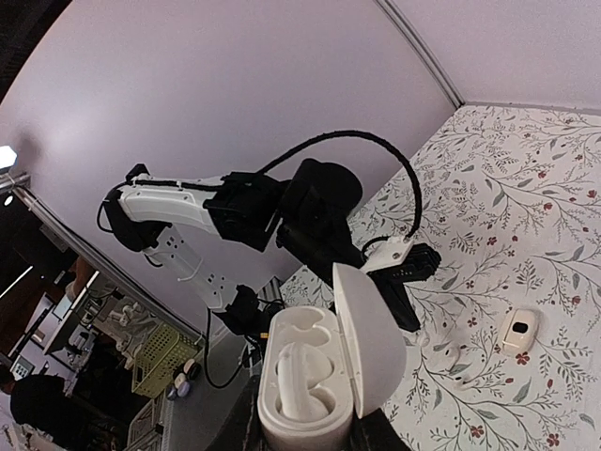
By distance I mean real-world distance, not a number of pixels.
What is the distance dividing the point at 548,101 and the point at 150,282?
1067mm

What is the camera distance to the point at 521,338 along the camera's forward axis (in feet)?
0.916

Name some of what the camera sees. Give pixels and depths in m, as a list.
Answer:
- charging case (302, 430): 0.060 m
- seated earbud (299, 374): 0.074 m

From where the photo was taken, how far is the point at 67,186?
0.679 metres

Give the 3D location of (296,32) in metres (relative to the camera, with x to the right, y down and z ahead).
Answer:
(-0.014, -0.465, 0.686)

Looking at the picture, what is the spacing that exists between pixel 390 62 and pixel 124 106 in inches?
26.98

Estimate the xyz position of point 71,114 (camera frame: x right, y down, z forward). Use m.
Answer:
(-0.575, -0.273, 0.625)

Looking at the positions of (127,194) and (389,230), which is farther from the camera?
(389,230)

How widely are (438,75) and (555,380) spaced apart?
80.1cm

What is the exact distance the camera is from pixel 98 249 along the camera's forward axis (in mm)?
750

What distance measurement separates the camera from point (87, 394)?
2757 millimetres

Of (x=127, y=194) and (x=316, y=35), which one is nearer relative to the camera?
(x=127, y=194)

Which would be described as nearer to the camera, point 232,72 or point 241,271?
point 232,72

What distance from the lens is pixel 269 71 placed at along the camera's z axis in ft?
2.321

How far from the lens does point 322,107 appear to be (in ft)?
2.504

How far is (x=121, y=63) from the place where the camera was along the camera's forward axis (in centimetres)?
61.8

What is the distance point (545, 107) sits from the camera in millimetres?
499

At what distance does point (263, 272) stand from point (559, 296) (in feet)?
2.369
